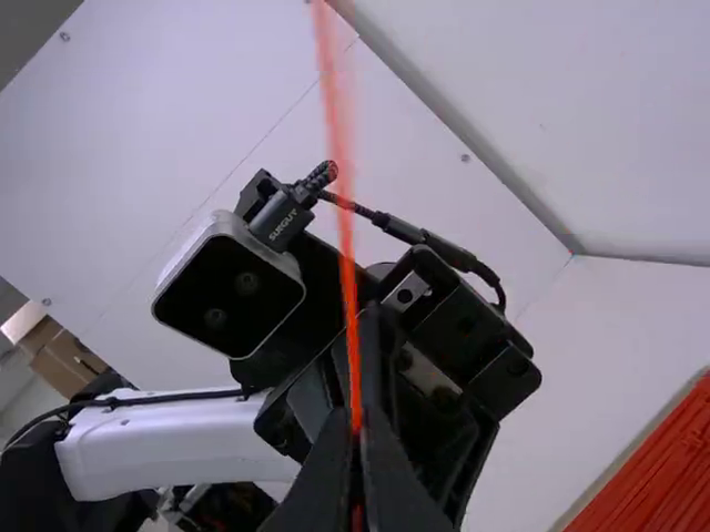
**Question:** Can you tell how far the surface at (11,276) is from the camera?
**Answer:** 775 mm

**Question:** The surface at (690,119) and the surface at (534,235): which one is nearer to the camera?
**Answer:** The surface at (690,119)

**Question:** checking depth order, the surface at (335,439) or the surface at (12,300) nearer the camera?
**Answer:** The surface at (335,439)

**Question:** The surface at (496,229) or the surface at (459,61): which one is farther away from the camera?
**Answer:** The surface at (496,229)

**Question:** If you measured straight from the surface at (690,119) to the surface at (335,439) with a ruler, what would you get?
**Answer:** 566 mm

